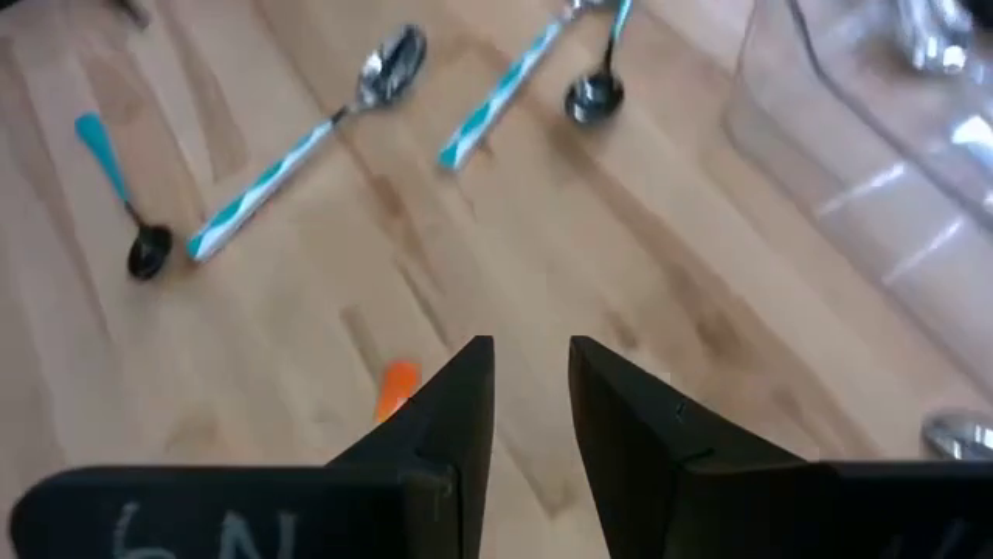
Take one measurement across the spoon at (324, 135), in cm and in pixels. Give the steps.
Physical size ≈ 20.0 cm
Edges: (201, 259), (424, 35)
Size in the image = √((424 - 201)² + (259 - 35)²) = 316 px
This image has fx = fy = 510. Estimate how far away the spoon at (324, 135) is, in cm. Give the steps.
Depth = focal length · physical size / size in the image = 510 · 20.0 / 316 = 32.3 cm
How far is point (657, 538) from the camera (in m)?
0.067
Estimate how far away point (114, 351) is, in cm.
30.7
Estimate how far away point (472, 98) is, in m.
0.327
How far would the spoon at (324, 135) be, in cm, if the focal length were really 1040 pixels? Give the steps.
Depth = focal length · physical size / size in the image = 1040 · 20.0 / 316 = 65.8 cm
